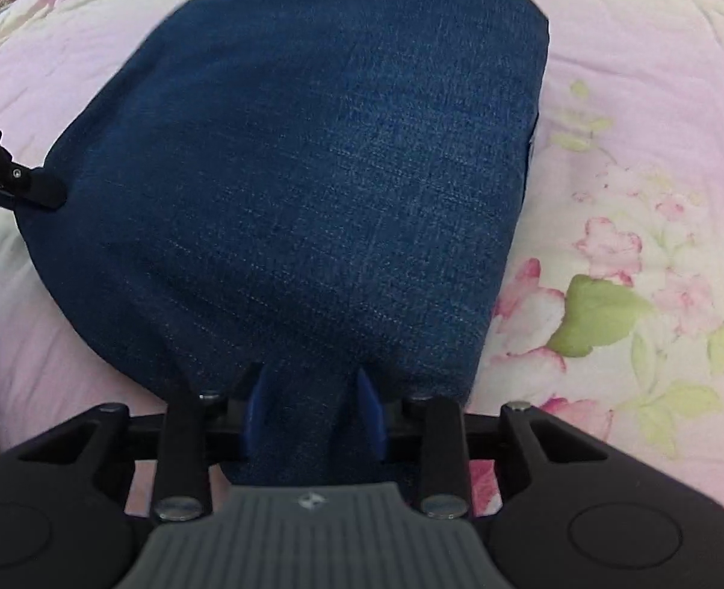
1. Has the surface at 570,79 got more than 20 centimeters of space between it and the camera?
yes
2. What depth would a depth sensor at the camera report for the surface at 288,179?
It's about 15.7 centimeters away.
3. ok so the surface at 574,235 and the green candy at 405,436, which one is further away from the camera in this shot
I can't answer that: there isn't a green candy in the photo.
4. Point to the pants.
319,155
